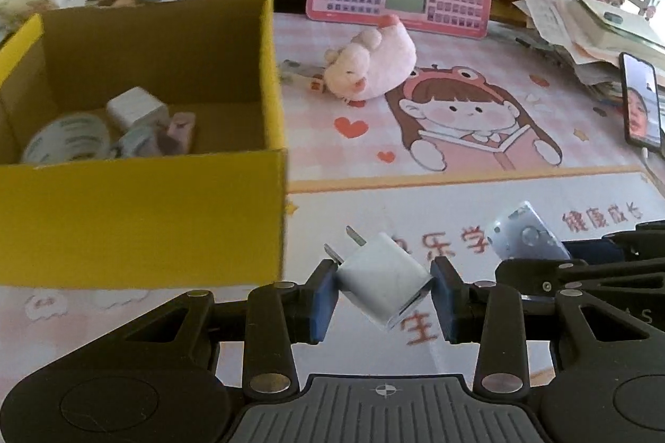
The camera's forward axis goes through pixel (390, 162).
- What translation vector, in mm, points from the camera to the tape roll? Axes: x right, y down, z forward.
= (-274, -29, 257)
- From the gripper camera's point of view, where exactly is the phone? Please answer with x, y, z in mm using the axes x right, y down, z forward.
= (398, -103, 523)
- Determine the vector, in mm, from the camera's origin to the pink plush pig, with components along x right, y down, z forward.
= (-17, -111, 398)
